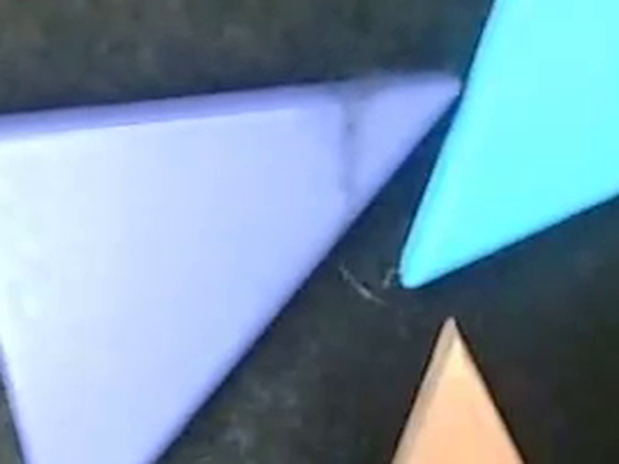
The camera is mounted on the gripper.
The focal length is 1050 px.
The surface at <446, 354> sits 10.9 cm from the camera.
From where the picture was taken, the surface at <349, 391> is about 11.2 cm away.
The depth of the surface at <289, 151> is 9.6 cm.
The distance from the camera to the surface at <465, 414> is 10.9 cm.
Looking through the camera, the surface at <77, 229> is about 9.9 cm away.
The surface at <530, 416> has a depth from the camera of 11.2 cm.
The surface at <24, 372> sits 10.4 cm from the camera.
